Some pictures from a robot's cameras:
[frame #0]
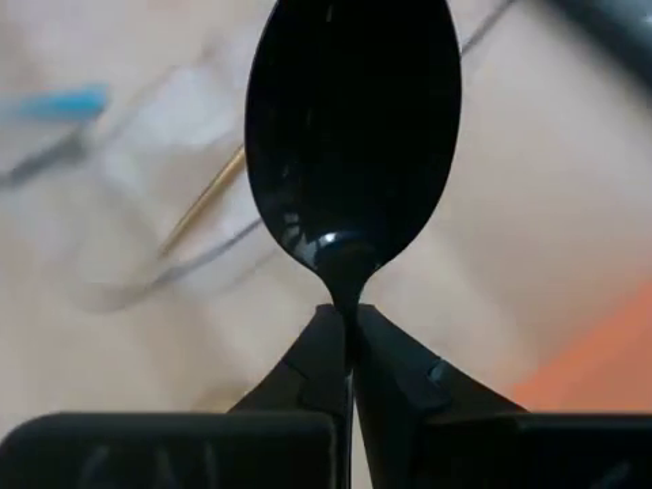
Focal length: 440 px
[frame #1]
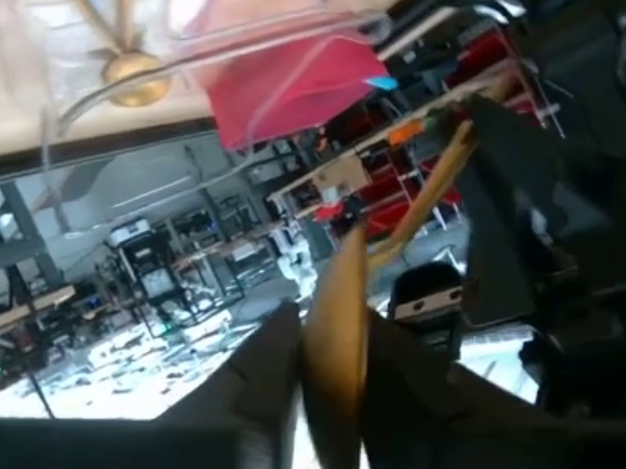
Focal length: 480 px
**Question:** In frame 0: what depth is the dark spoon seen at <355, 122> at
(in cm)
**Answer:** 10.2cm

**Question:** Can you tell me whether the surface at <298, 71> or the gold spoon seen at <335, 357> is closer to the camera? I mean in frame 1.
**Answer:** the gold spoon seen at <335, 357>

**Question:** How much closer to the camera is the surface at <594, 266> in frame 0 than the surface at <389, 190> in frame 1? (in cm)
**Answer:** 466.0cm

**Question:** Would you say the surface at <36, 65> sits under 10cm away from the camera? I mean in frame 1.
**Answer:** no

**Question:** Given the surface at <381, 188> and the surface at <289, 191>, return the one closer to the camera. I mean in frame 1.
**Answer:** the surface at <289, 191>

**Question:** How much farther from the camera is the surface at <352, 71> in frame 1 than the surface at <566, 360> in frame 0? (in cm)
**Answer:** 25.7cm

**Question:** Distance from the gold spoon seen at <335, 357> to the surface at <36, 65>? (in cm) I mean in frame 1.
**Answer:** 32.7cm

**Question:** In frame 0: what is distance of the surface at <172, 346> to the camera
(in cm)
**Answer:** 26.8cm

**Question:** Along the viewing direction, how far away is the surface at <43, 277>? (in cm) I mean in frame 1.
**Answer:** 251.6cm

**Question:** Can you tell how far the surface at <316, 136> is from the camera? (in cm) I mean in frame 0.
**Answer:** 10.3cm

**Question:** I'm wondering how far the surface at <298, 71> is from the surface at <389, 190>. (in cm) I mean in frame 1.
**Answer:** 454.6cm

